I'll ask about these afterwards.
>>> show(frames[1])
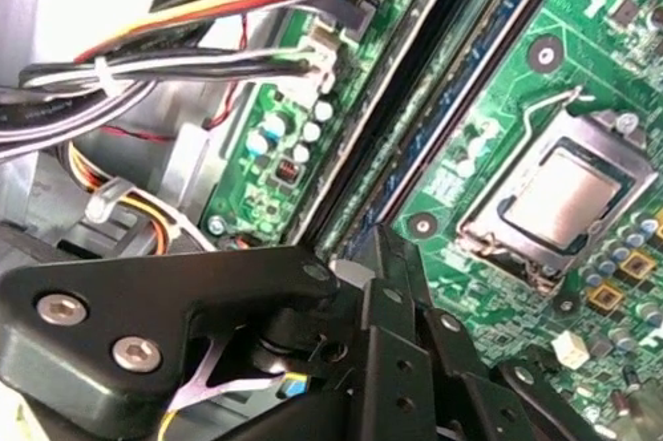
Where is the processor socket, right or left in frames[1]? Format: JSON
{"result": "right"}

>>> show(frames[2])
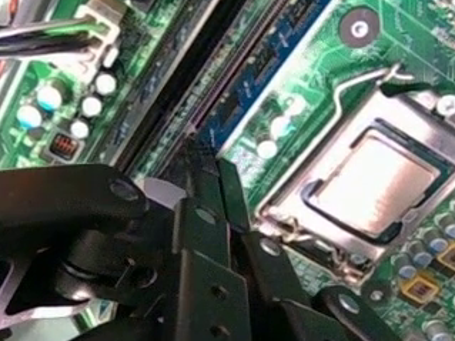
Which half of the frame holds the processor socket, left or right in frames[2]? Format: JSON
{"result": "right"}

